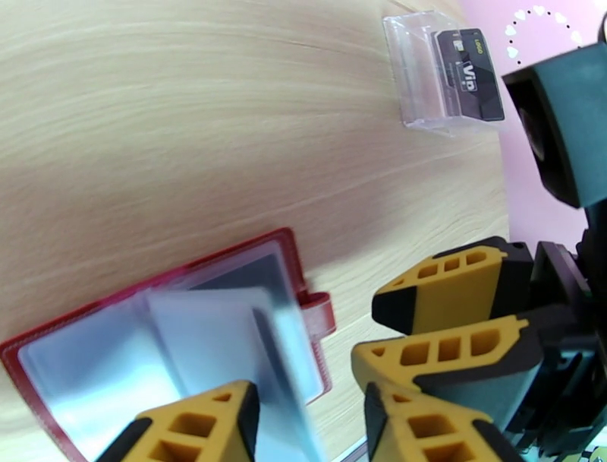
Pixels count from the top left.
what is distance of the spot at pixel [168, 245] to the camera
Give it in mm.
128
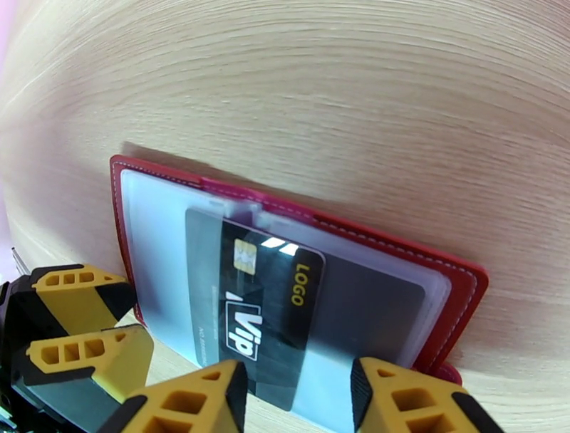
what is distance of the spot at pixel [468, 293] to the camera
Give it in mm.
76
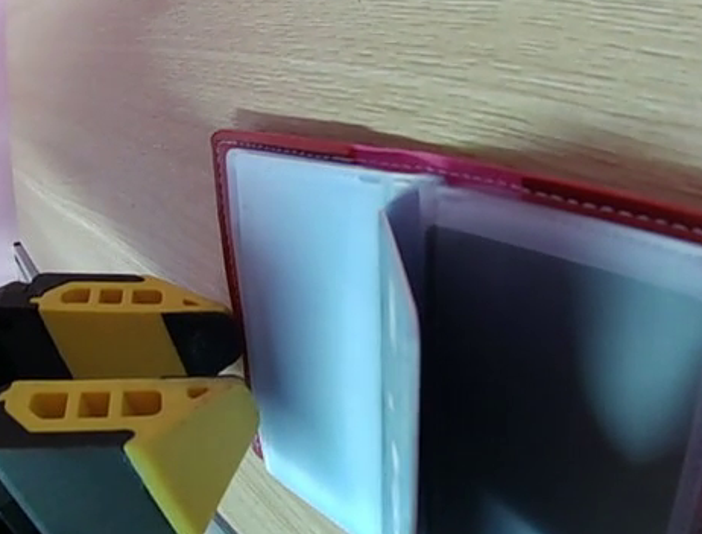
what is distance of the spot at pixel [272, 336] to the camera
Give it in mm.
164
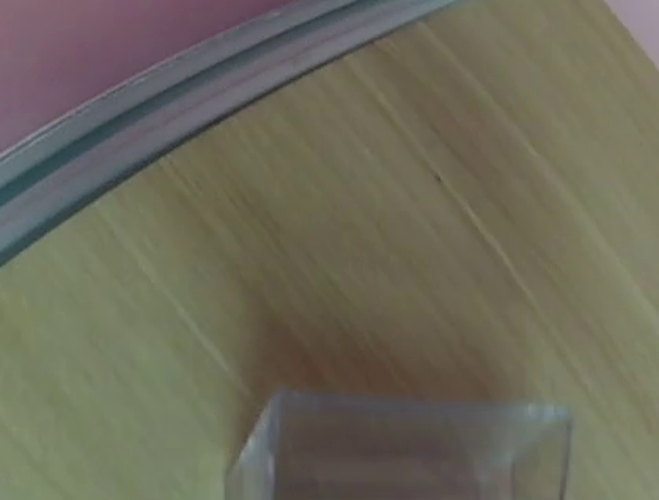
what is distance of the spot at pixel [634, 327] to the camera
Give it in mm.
305
